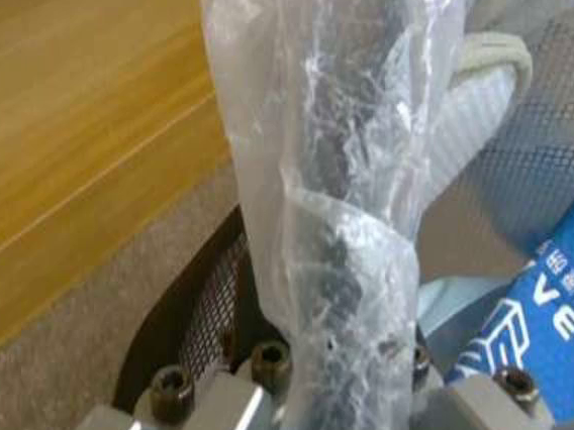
Camera distance of the surface at 555,118? Round it. 19 cm
Where along the depth axis is the surface at 170,107, counting from the camera? Round it. 41 cm
Find the distance between the surface at 93,342 and the camera. Round it. 39 cm
What's the z-distance of the surface at 175,51 from the camera? Round it. 44 cm
Can you measure the surface at 58,345 to the surface at 93,342? Round it. 3 cm
What's the camera depth reading for the surface at 72,333? Round it. 39 cm
i need the depth for the surface at 58,345
Round it. 39 cm
What's the range from the camera to the surface at 144,174? Round it. 41 cm
